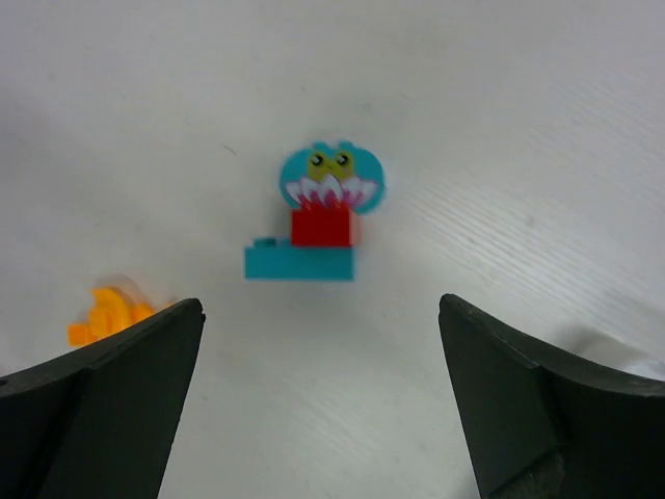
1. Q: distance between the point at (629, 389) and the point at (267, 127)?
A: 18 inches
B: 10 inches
B
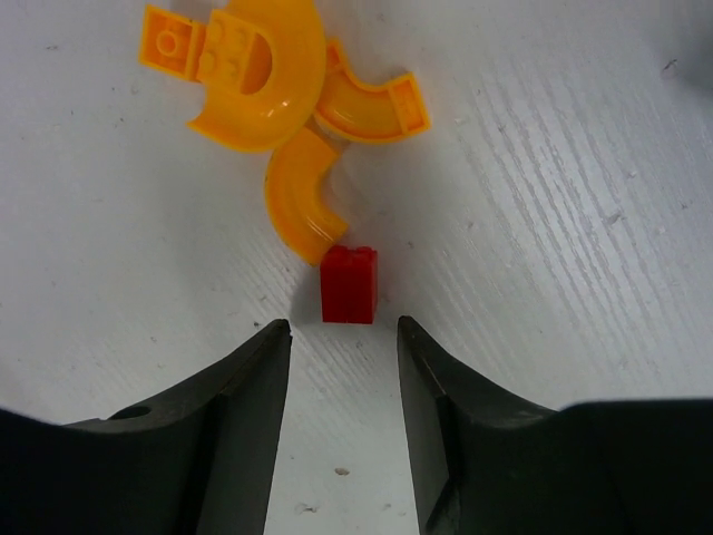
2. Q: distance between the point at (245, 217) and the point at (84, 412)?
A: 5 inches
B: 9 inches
A
